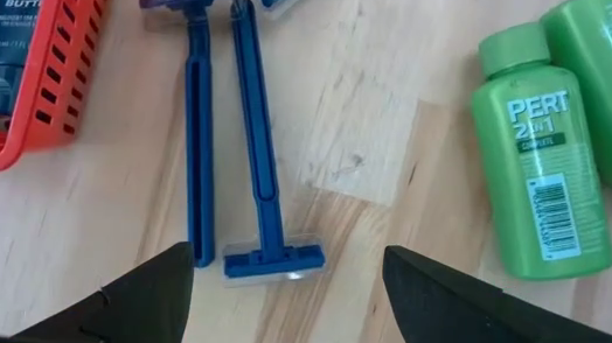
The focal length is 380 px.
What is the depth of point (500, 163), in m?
0.144
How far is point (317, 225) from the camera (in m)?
0.161
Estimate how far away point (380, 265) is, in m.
0.162
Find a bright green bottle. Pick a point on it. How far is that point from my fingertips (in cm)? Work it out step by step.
Where the fingertips would meet: at (290, 260), depth ≈ 11.0 cm
Bright green bottle: at (528, 110), depth ≈ 13.9 cm
Forward = object depth − fingertip depth = 13.9 − 11.0 = 2.9 cm
Right of the fingertips ≈ 9.1 cm
Down from the fingertips ≈ -5.0 cm
Distance = √(forward² + right² + down²) = √(2.9² + 9.1² + (-5.0)²) = 10.8 cm
